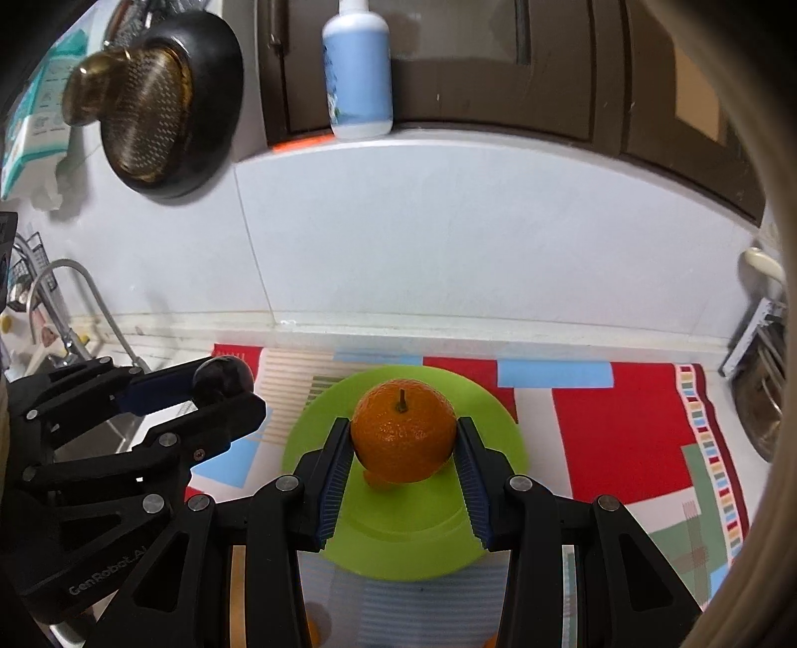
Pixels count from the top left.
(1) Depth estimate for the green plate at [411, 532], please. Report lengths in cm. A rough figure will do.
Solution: Somewhere near 22 cm.
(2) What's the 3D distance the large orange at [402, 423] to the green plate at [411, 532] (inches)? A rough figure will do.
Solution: ~7 in
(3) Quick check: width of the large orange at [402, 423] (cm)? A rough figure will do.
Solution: Roughly 4 cm.
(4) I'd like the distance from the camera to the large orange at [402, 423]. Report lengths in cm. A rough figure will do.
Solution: The camera is 10 cm from the large orange at [402, 423].
